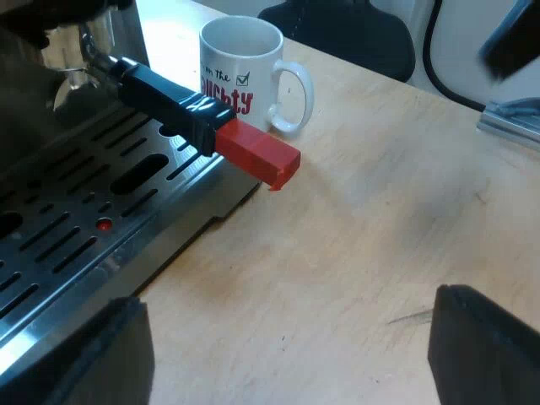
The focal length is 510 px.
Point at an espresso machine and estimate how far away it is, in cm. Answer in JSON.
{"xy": [122, 38], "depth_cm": 42.9}
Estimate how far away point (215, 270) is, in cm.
41.3
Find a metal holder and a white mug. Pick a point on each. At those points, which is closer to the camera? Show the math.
Metal holder: at (164, 93), depth ~ 29.4 cm
White mug: at (245, 72), depth ~ 47.4 cm
Depths: 29.4 < 47.4
Closer to the camera: metal holder
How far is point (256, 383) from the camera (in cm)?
35.0
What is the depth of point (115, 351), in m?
0.096
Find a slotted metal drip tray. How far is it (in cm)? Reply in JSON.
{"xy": [76, 228], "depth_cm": 35.7}
